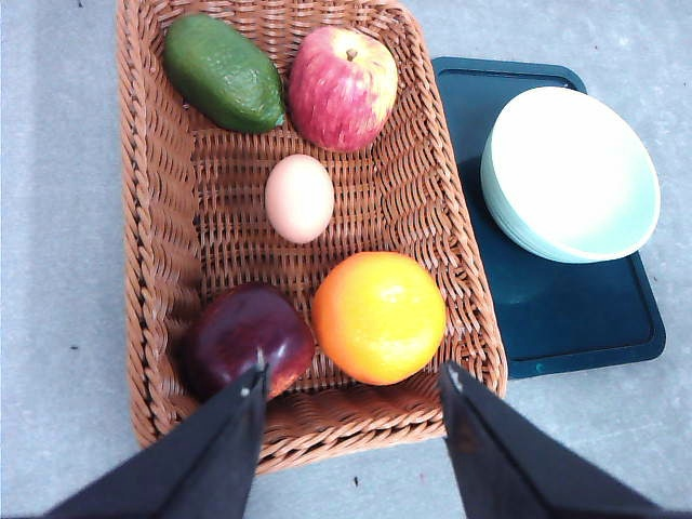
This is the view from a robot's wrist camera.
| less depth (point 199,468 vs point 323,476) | Point 199,468 |
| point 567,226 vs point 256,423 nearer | Point 256,423 |
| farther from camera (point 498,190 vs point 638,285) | Point 638,285 |
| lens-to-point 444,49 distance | 44.2 cm |
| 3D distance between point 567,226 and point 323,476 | 26.4 cm |
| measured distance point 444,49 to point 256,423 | 41.2 cm |
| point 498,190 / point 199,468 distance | 29.2 cm |
